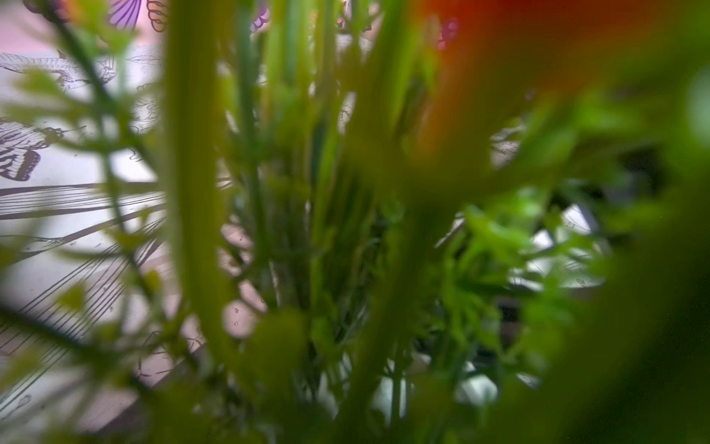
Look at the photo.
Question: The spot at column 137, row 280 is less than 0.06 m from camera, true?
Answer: no

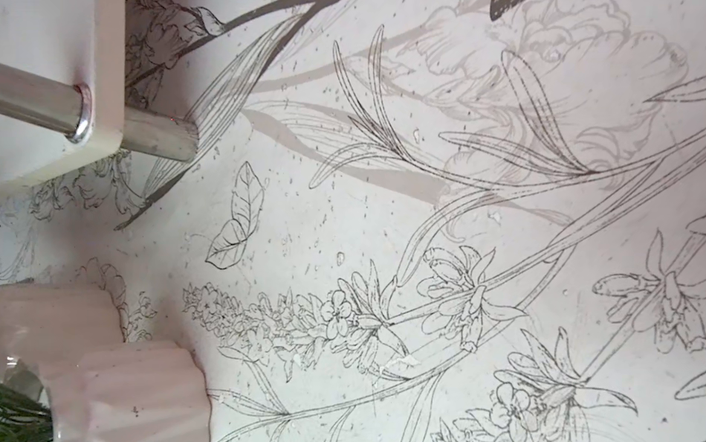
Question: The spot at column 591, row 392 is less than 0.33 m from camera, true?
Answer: yes

